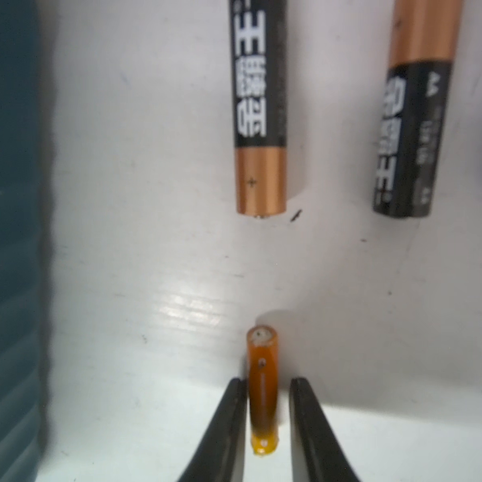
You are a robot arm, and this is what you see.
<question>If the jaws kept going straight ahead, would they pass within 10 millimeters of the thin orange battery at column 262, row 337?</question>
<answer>no</answer>
